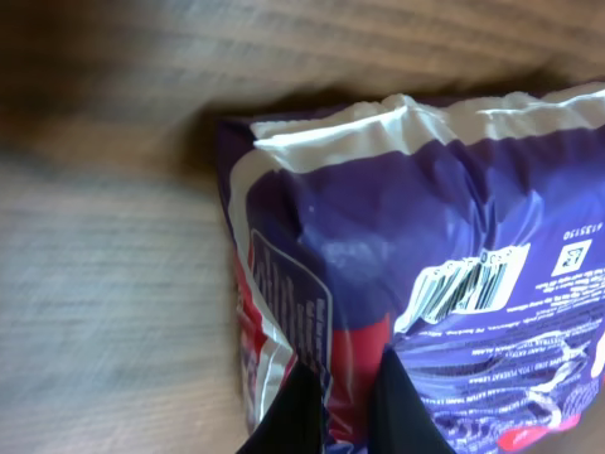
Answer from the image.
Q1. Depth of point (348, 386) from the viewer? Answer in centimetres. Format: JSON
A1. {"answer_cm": 7.8}

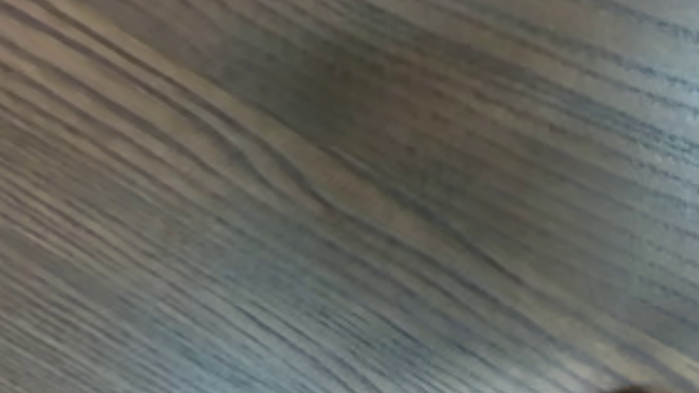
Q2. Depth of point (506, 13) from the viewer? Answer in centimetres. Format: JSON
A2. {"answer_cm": 21.4}

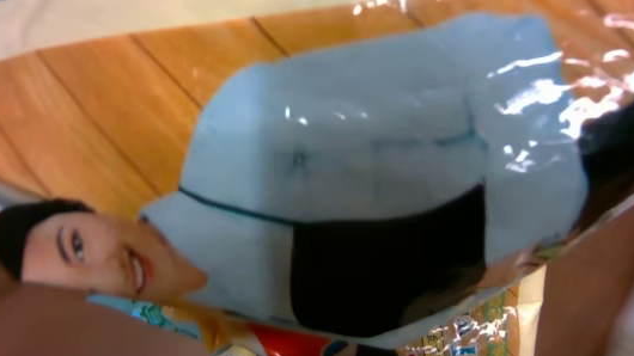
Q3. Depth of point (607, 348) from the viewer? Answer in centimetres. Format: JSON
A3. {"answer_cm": 29.7}

